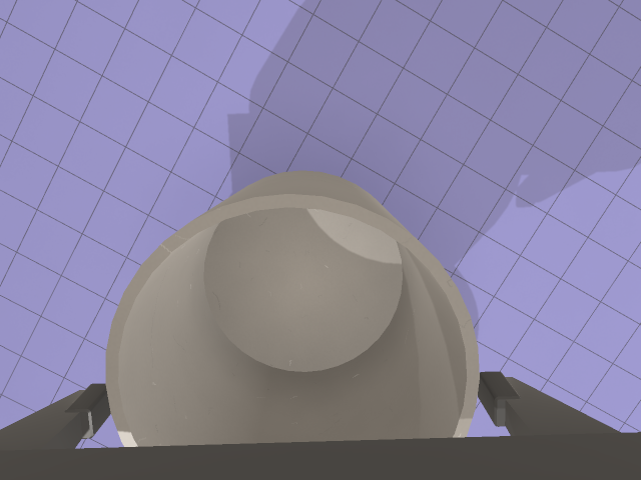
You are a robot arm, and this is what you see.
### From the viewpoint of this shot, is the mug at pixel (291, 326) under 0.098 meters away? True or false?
False

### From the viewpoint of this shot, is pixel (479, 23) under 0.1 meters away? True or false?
False

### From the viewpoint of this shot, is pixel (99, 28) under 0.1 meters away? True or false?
False

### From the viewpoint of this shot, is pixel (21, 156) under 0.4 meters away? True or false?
True

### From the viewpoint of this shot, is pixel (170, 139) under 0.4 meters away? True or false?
True

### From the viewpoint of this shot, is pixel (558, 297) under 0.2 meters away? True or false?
False

